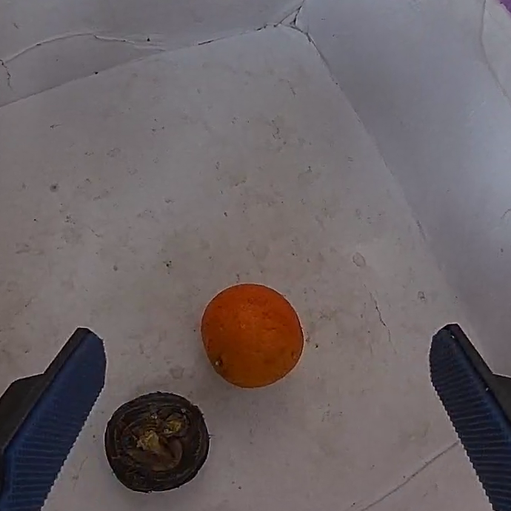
From the image, the width of the orange is estimated at 1.4 inches.
In the real scene, the dark brown fruit at [156, 441] and the orange at [252, 335] are separated by 2.0 inches, point to point.
